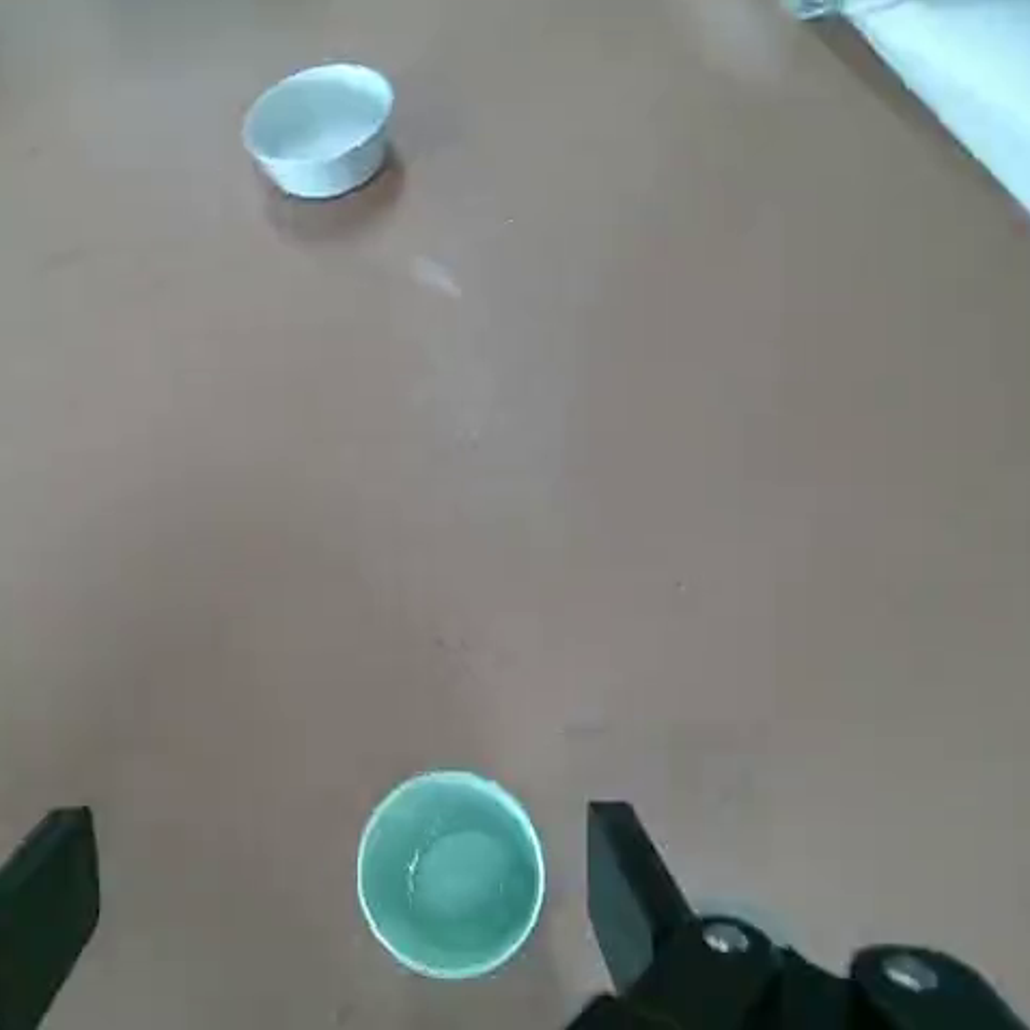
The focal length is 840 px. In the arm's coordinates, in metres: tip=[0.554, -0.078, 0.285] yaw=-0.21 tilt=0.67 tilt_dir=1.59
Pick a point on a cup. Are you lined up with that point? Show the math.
Cup: at (451, 871)
Where the gripper would land if it went straight down: (482, 922)
Error right in the image ≈ -0.015 m
Error up in the image ≈ 0.023 m
Image right, in the arm's axes = (cos(yaw), sin(yaw)) = (cos(-0.21), sin(-0.21)) = (0.978, -0.208)
Image up, in the arm's axes = (-sin(yaw), cos(yaw)) = (0.208, 0.978)
Move = error right × image right + error up × image up = -0.015 × (0.978, -0.208) + 0.023 × (0.208, 0.978) = (-0.010, 0.026) m
Goal = tip + move = (0.554, -0.078) + (-0.010, 0.026) = (0.544, -0.052) m
Length of the move = √((-0.010)² + 0.026²) = 0.028 m
Lined up (within 0.02 m)? 0.028 ≥ 0.02, so no
